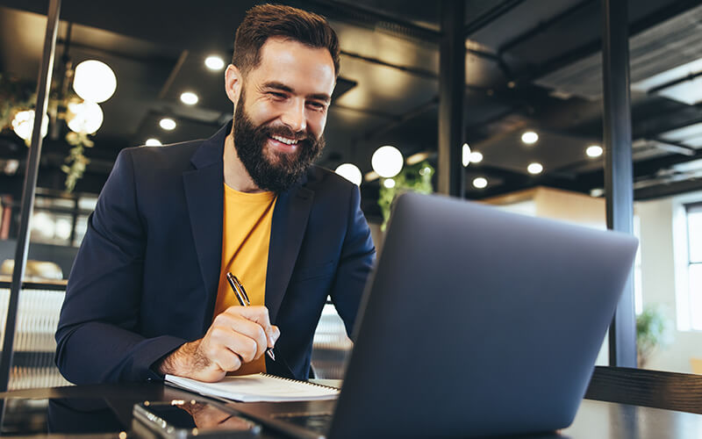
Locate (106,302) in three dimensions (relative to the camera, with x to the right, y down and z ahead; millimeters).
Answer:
(-497, 168, 1090)

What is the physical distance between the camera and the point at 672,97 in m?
5.47

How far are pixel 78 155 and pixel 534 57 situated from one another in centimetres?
398

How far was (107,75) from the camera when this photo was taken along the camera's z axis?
3.84 meters

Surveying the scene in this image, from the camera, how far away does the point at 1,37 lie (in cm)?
464

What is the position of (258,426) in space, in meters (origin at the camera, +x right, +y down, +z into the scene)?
(-0.09, 0.20, 0.52)

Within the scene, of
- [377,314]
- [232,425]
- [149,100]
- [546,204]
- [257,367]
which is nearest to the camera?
[377,314]

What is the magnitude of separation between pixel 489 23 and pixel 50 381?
2880 mm

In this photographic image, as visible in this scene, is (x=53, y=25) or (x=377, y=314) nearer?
(x=377, y=314)

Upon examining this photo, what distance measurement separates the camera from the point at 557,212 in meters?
9.08

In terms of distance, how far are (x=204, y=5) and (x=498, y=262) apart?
3.04m

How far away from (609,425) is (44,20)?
16.3ft

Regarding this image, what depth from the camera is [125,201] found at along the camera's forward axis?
3.91 feet

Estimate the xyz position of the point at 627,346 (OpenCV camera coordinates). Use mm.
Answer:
(1116, 511, 2162)

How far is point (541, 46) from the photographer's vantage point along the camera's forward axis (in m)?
4.11

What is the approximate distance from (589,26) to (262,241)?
3373 mm

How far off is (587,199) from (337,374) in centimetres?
762

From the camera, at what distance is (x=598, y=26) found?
12.3ft

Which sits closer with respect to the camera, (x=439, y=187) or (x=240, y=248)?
(x=240, y=248)

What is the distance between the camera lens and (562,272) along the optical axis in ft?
1.77

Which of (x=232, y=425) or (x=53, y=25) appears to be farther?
(x=53, y=25)

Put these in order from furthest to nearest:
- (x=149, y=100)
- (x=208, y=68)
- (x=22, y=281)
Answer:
(x=149, y=100) → (x=208, y=68) → (x=22, y=281)

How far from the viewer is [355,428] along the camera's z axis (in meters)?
0.46
